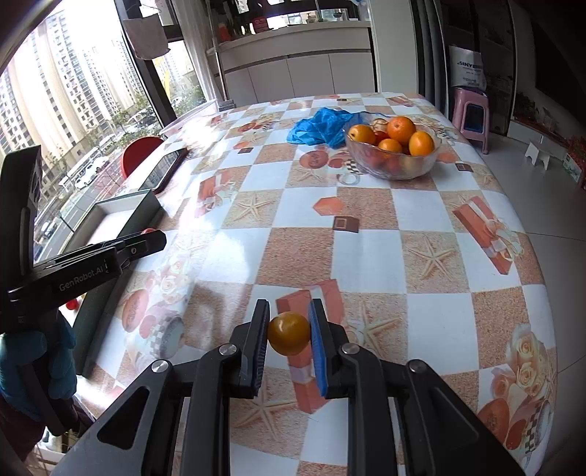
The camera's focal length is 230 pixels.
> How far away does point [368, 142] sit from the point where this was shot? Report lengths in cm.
24 cm
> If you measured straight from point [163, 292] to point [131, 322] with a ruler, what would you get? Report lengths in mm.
55 mm
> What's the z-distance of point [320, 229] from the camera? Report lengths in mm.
216 mm
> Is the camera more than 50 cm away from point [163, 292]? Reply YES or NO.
NO
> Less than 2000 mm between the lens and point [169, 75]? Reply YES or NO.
YES
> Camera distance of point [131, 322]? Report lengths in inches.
8 in
